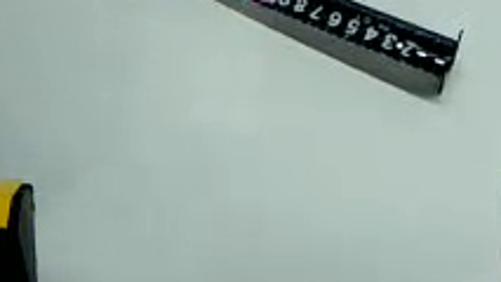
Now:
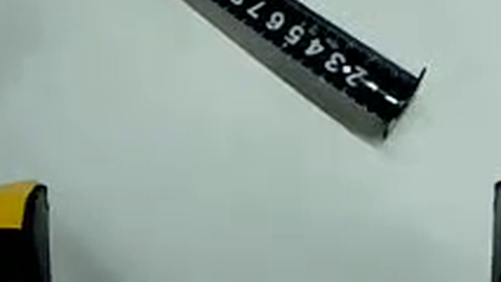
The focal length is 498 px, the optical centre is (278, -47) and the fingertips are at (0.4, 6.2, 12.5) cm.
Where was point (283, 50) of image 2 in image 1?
[346, 40]
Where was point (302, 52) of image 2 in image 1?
[362, 39]
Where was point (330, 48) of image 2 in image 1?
[383, 31]
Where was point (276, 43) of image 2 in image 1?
[339, 36]
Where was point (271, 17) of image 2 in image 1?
[330, 17]
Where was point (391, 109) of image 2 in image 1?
[441, 68]
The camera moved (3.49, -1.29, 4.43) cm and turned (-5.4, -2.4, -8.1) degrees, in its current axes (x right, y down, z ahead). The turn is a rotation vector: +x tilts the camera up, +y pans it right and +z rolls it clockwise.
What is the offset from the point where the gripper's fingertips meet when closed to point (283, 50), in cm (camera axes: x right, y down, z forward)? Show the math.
In image 1: (346, 40)
Lens distortion: small
With the camera's turn undone = (346, 40) rotated by (5.4, 2.4, 8.1) degrees = (357, 3)
Disparity in x = 357 - 283 = 74 px
Pixels from centre = 357 - 278 = 79 px
Depth = (focal length · move right - pixels from centre · move ahead) / disparity = (498 · 3.49 - 79 · 4.43) / 74 = (1738.02 - 349.97) / 74 = 1388.05 / 74 = 18.8 cm
Right of the camera = (x - centre x) · depth / focal length = (283 - 278) · 18.8 / 498 = 0.2 cm
Down from the camera = (y - centre y) · depth / focal length = (50 - (-47)) · 18.8 / 498 = 3.7 cm
Offset = (right, down, depth) - fingertips = (0.2, 3.7, 18.8) - (0.4, 6.2, 12.5) = (-0.2, -2.5, 6.3) cm
Between the fingers? no
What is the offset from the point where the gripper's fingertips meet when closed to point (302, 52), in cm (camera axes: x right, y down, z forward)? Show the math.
In image 1: (362, 39)
Lens distortion: small
With the camera's turn undone = (362, 39) rotated by (5.4, 2.4, 8.1) degrees = (373, 4)
Disparity in x = 373 - 302 = 71 px
Pixels from centre = 373 - 278 = 95 px
Depth = (focal length · move right - pixels from centre · move ahead) / disparity = (498 · 3.49 - 95 · 4.43) / 71 = (1738.02 - 420.85) / 71 = 1317.17 / 71 = 18.6 cm
Right of the camera = (x - centre x) · depth / focal length = (302 - 278) · 18.6 / 498 = 0.9 cm
Down from the camera = (y - centre y) · depth / focal length = (52 - (-47)) · 18.6 / 498 = 3.7 cm
Offset = (right, down, depth) - fingertips = (0.9, 3.7, 18.6) - (0.4, 6.2, 12.5) = (0.5, -2.5, 6.1) cm
Between the fingers? no
